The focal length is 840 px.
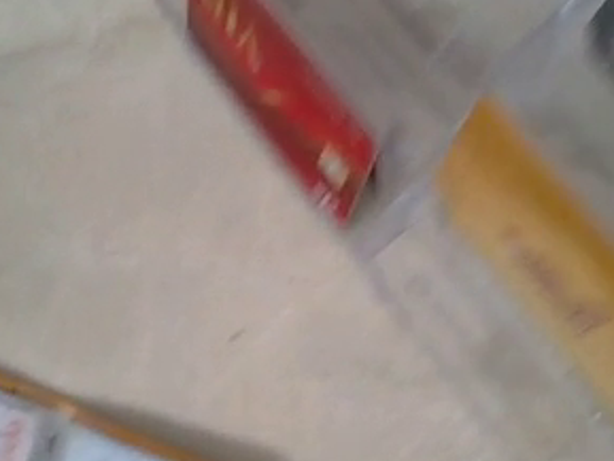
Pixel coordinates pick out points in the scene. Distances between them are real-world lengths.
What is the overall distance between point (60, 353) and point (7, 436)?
0.03 meters

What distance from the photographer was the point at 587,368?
0.20m

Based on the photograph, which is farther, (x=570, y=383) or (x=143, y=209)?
(x=143, y=209)

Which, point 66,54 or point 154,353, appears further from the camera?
point 66,54

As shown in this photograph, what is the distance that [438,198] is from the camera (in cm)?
22.1

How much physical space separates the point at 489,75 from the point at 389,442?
0.382 ft

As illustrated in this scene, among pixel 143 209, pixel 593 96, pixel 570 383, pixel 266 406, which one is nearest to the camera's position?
pixel 593 96

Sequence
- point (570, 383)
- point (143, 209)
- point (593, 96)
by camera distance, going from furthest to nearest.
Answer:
point (143, 209) > point (570, 383) > point (593, 96)

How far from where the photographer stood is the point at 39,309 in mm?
291

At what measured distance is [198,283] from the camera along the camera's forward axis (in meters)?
0.28

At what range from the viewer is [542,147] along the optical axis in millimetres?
184

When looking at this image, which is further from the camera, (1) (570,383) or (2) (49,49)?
(2) (49,49)

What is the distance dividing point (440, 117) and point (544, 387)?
0.287ft

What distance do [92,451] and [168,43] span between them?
140mm

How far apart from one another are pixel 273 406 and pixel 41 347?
0.287 ft

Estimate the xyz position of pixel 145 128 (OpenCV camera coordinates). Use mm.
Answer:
(-55, -34, 290)

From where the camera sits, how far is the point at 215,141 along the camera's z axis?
28.3 cm

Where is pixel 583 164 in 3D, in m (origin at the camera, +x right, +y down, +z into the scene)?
(0.059, -0.014, 0.183)

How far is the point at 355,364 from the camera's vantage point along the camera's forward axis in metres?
0.26

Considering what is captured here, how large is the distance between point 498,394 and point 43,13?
0.676 feet

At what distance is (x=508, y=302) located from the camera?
249 millimetres

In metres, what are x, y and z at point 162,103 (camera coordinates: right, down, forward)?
(-0.049, -0.043, 0.290)

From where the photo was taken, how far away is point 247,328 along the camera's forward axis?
27.0cm
